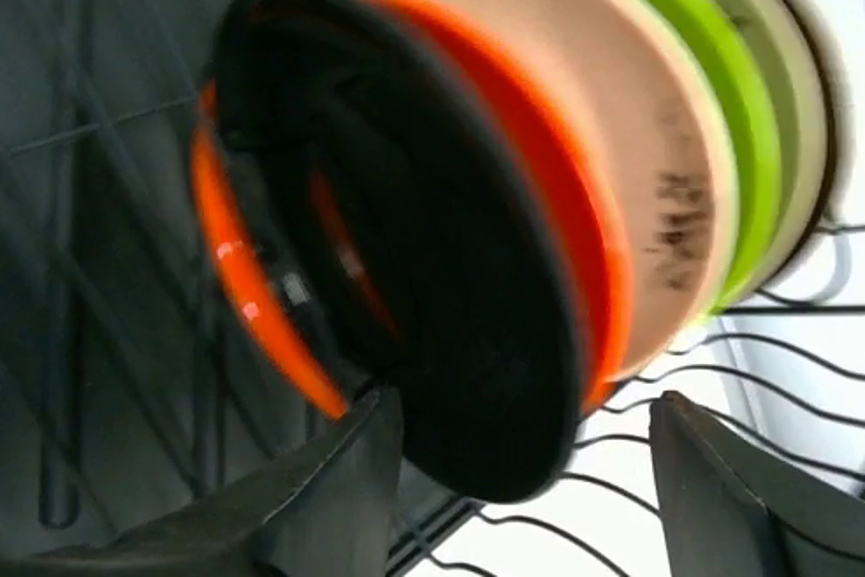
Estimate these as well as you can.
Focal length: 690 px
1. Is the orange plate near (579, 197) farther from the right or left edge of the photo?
left
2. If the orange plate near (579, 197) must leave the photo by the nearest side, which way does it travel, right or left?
right
